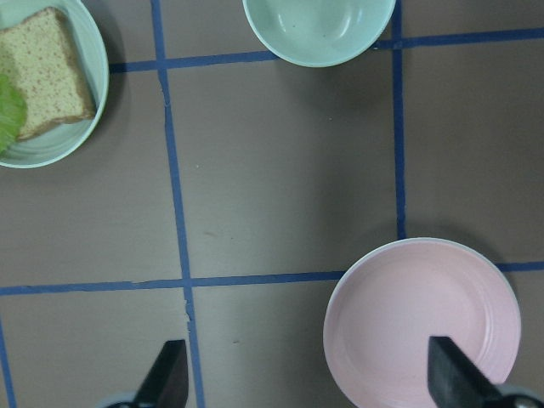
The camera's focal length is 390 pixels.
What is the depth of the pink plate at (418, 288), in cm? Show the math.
Physical size ≈ 19.7 cm
Opposite edges: (325, 323), (519, 323)
Size in the image = 519 - 325 = 194 px
Distance from the camera = focal length × physical size / size in the image = 390 × 19.7 / 194 = 39.6 cm
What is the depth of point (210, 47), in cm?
41.2
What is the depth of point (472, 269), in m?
0.406
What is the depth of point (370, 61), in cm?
40.3
